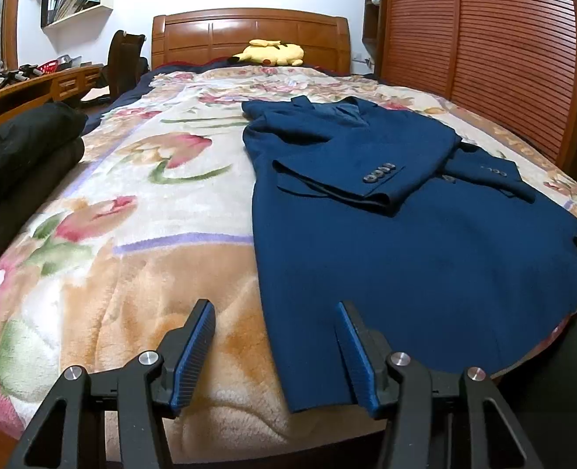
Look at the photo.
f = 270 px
**What is the depth value of the surface at 200,207 in cm?**
The z-distance from the camera to the surface at 200,207 is 19.2 cm.

**What's the length of the vector from the surface at 200,207 to the surface at 286,263 in cm?**
The surface at 200,207 and the surface at 286,263 sit about 9.1 cm from each other.

**Check whether the distance from the camera to the surface at 286,263 exceeds 8 cm. Yes or no?**
yes

**What's the range from the camera to the surface at 172,314 in cm?**
The photo places the surface at 172,314 at a depth of 10.7 cm.

**From where the camera is, is the surface at 170,220 the more distant one compared to the surface at 202,25? Yes or no?**
no

